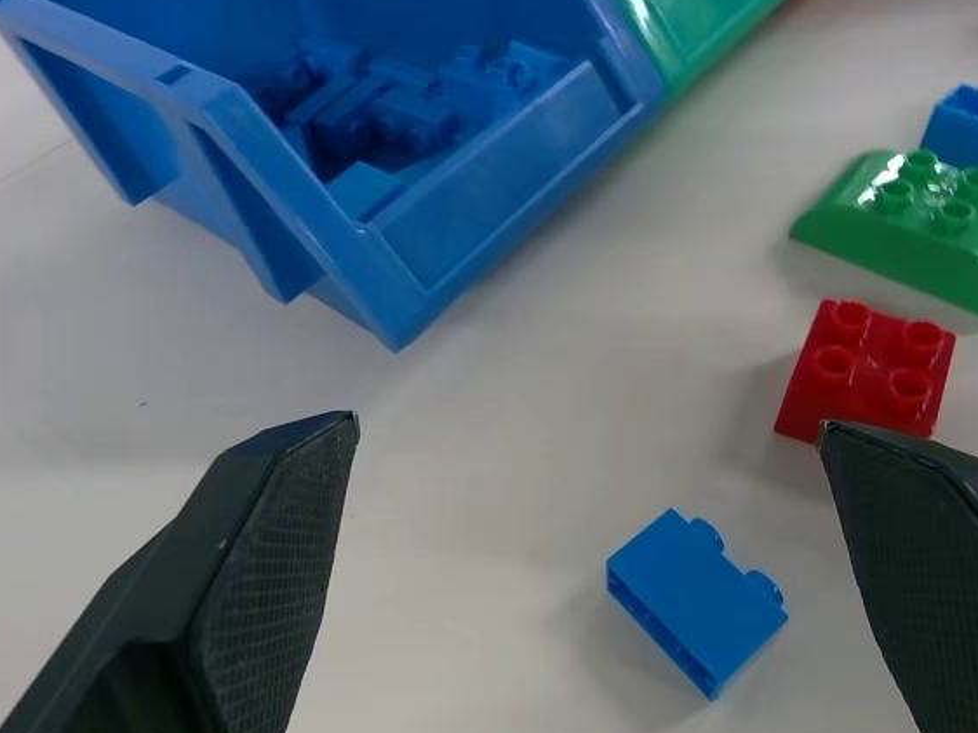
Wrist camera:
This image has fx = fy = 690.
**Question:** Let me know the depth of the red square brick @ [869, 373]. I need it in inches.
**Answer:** 6 in

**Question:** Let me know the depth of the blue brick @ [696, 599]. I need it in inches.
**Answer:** 5 in

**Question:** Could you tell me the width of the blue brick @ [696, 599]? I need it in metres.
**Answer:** 0.02 m

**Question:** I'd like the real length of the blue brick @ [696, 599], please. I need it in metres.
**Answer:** 0.03 m

